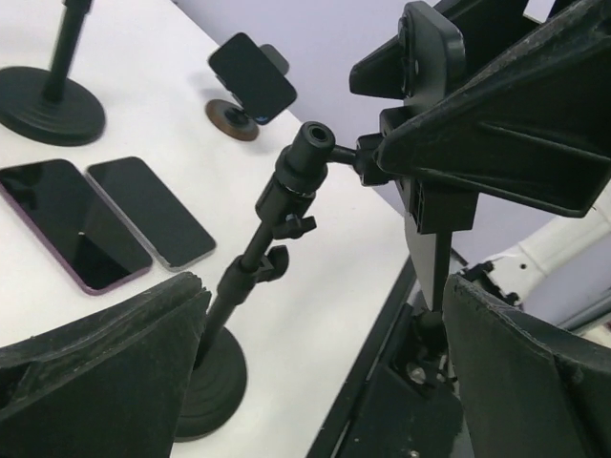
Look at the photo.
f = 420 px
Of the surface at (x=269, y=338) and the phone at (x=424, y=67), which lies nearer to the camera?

The phone at (x=424, y=67)

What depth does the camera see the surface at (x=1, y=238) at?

356 millimetres

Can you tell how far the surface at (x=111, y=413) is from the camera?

91 millimetres

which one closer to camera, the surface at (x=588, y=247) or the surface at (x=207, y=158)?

The surface at (x=588, y=247)

